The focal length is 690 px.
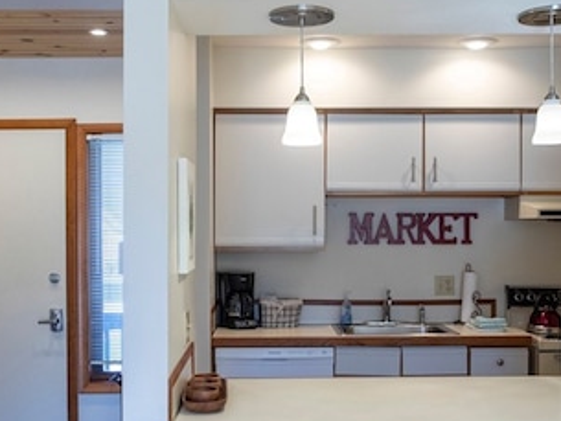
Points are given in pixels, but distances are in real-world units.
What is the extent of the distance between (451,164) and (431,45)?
0.65m

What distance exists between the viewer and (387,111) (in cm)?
379

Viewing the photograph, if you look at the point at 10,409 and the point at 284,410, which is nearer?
the point at 284,410

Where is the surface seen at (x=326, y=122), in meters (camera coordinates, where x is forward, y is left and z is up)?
(3.78, -0.25, 0.48)

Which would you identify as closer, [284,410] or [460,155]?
[284,410]

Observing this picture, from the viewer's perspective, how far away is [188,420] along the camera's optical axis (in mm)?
1951

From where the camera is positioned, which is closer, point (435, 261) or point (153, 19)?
point (153, 19)

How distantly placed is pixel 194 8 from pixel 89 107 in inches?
80.2

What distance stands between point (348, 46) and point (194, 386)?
7.63 feet

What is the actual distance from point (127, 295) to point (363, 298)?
7.77 feet

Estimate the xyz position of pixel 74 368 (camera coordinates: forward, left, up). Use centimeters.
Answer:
(386, 118, -91)

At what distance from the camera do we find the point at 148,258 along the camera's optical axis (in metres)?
1.88

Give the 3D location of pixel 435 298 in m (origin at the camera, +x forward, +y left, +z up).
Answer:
(4.05, -0.91, -0.53)

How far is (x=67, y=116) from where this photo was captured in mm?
3950

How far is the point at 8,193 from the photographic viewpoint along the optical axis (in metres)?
3.94

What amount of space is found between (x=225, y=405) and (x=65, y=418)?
2135 mm

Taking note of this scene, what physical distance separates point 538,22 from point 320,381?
143 centimetres

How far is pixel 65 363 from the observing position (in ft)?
12.7

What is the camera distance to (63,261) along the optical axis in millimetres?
3909

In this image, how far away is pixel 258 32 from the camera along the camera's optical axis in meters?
2.36

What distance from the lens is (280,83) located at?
3.78 meters
